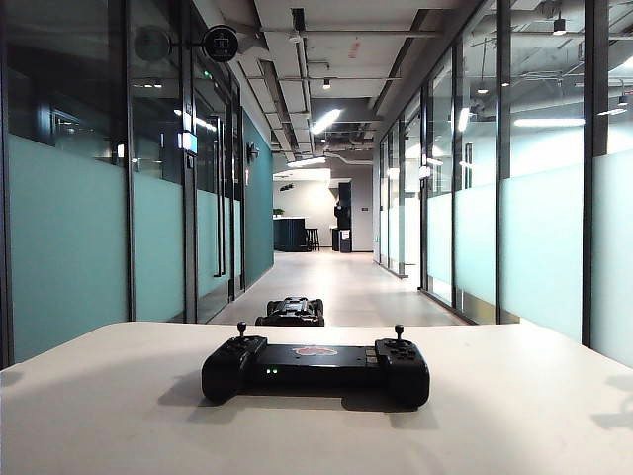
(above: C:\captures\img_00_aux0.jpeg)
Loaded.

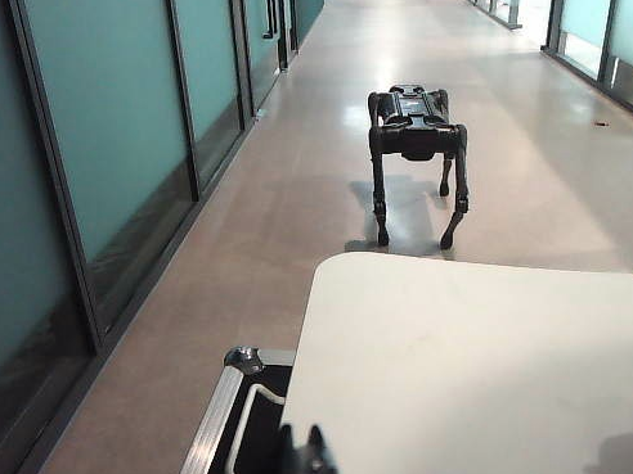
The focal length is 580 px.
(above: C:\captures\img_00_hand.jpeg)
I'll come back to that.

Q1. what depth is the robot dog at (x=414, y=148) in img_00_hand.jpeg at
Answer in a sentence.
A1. The robot dog at (x=414, y=148) in img_00_hand.jpeg is at a depth of 6.4 ft.

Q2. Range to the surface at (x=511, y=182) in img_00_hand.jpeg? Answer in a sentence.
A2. From the lens, the surface at (x=511, y=182) in img_00_hand.jpeg is about 8.6 ft away.

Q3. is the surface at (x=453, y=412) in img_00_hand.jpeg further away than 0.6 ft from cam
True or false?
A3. True.

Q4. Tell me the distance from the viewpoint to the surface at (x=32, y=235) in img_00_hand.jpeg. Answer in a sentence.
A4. Seen from the camera, the surface at (x=32, y=235) in img_00_hand.jpeg lies at a depth of 4.3 ft.

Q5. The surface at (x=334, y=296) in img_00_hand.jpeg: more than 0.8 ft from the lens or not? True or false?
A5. True.

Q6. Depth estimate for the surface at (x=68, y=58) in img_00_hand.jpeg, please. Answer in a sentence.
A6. The depth of the surface at (x=68, y=58) in img_00_hand.jpeg is 4.7 ft.

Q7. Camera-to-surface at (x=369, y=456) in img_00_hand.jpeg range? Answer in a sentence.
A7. The estimated depth of the surface at (x=369, y=456) in img_00_hand.jpeg from the camera is 1.3 ft.

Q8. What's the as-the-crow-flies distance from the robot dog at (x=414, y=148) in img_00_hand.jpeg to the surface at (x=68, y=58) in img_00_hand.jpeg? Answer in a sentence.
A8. A string stretched from the robot dog at (x=414, y=148) in img_00_hand.jpeg to the surface at (x=68, y=58) in img_00_hand.jpeg would measure 3.5 ft.

